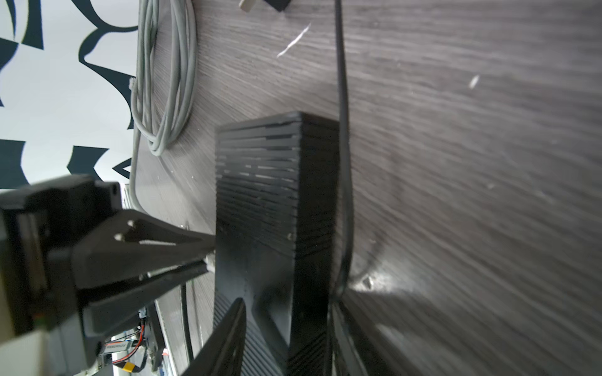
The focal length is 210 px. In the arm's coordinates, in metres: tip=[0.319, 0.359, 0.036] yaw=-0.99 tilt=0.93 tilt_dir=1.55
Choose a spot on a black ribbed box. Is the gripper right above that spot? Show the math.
Black ribbed box: at (277, 154)
Spot straight below the gripper: (285, 310)
Offset right in the picture: about 0.007 m (measured in the arm's xy plane; from this camera angle, the point appears left of the landing spot)
Offset up in the picture: about 0.064 m
Picture right, in the arm's axes = (cos(yaw), sin(yaw)) = (cos(-0.99), sin(-0.99)) = (0.549, -0.836)
Picture up, in the arm's axes = (-sin(yaw), cos(yaw)) = (0.836, 0.549)
Move = offset right * picture right + offset up * picture up = 0.007 * (0.549, -0.836) + 0.064 * (0.836, 0.549) = (0.057, 0.029) m
Goal = tip + move = (0.319, 0.359) + (0.057, 0.029) = (0.376, 0.388) m
Length of the move = sqrt(0.057^2 + 0.029^2) = 0.064 m
Lined up (within 0.02 m)? 0.064 >= 0.02, so no
